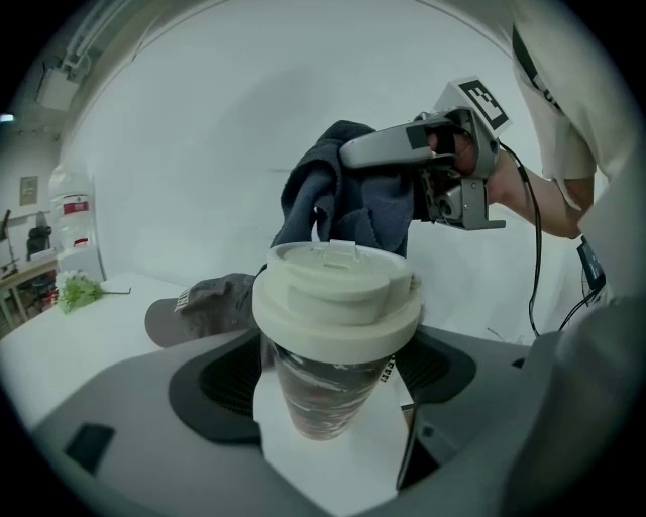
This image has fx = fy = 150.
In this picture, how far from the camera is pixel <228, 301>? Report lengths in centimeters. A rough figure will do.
About 20 cm
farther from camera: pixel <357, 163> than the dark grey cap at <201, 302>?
No
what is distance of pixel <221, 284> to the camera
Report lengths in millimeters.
About 205 mm
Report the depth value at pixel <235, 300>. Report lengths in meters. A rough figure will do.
About 0.21 m
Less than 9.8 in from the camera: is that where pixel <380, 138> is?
Yes
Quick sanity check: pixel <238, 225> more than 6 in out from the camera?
Yes
